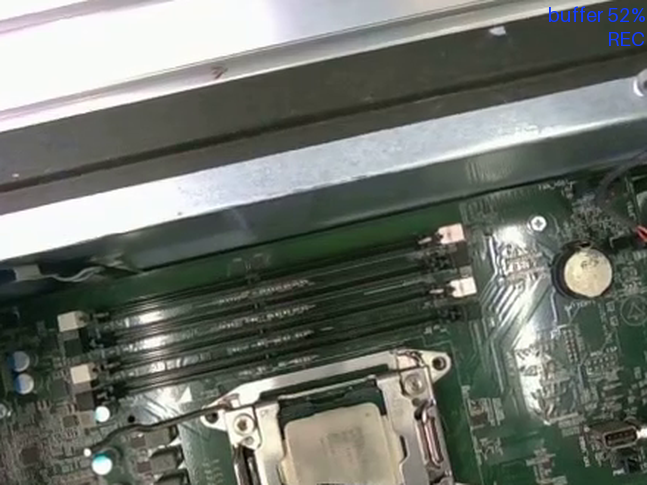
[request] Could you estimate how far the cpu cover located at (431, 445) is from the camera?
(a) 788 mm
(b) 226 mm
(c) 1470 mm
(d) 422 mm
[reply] b
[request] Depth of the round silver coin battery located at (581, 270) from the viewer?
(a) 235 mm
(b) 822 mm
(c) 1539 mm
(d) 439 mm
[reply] a
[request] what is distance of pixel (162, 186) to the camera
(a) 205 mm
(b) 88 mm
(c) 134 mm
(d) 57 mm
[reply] b
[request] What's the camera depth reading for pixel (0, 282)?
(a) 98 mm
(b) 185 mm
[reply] b
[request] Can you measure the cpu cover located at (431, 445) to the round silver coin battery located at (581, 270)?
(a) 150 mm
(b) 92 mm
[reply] b
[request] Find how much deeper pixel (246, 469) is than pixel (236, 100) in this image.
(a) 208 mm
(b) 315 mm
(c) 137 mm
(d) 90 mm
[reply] c
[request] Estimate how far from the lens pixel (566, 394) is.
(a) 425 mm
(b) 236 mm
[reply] b
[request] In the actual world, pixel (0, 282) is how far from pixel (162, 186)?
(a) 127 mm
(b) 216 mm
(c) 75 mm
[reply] a
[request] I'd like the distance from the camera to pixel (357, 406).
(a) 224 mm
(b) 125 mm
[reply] a
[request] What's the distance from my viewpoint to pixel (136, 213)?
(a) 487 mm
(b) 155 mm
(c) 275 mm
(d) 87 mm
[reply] d
